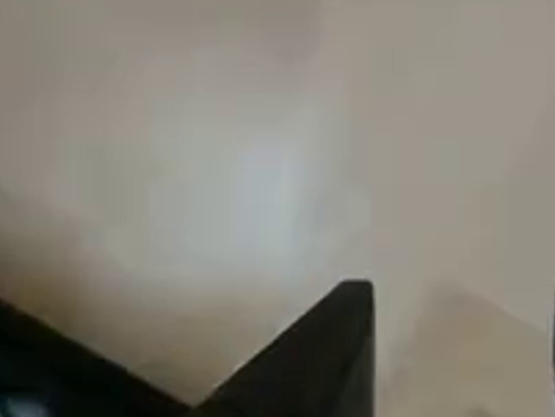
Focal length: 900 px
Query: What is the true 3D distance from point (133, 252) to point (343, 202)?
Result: 7.1 cm
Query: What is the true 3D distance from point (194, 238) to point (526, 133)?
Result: 9.7 cm
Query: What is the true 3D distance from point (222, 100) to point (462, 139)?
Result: 5.6 cm
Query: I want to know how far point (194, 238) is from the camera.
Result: 23.5 cm
